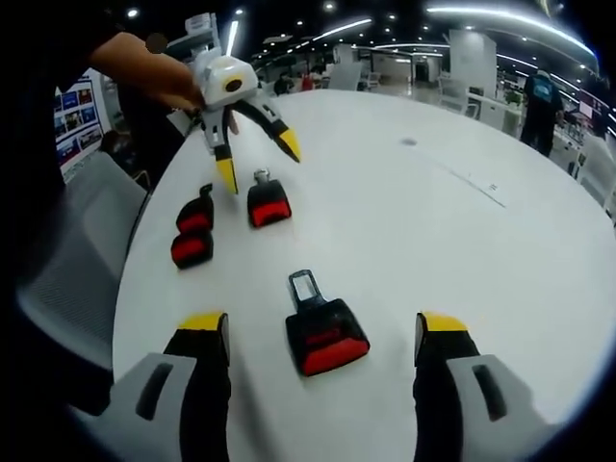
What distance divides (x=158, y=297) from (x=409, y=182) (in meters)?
0.389

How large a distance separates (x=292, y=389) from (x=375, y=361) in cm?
6.5

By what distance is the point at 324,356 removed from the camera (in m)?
0.112

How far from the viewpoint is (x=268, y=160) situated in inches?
16.65

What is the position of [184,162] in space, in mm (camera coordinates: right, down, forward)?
(-431, -221, 556)

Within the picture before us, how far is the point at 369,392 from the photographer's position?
105 millimetres

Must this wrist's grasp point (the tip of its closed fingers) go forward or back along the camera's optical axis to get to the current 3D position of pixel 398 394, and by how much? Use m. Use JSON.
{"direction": "back", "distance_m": 0.027}

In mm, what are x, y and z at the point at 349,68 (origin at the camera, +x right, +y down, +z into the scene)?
(291, -1276, 1242)

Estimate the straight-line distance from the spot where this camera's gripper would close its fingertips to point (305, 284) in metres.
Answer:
0.055

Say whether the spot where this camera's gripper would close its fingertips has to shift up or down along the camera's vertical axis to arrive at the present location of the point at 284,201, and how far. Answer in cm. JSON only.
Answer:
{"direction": "up", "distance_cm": 9.4}

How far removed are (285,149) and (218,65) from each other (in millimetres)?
155

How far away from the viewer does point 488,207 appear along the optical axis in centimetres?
22.4

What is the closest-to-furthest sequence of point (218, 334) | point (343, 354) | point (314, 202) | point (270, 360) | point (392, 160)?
point (218, 334) < point (343, 354) < point (270, 360) < point (314, 202) < point (392, 160)

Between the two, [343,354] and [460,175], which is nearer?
[343,354]

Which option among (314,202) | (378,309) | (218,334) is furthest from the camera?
(314,202)

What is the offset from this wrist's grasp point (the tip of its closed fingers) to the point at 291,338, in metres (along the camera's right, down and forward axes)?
(-0.019, 0.014, 0.000)

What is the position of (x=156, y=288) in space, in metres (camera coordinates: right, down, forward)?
(-0.201, 0.076, 0.195)

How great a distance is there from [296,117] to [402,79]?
18.370 feet

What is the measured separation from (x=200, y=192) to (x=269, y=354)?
32.7 centimetres

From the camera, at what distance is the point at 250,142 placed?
1.803 feet

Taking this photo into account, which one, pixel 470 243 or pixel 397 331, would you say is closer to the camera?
pixel 397 331

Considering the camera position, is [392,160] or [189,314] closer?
[189,314]

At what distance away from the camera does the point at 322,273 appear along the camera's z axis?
191 millimetres

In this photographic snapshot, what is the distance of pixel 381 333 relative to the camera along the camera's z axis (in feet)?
0.456

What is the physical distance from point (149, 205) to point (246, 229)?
338 mm

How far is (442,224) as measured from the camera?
0.215 meters

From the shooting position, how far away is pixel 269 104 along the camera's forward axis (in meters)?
0.247
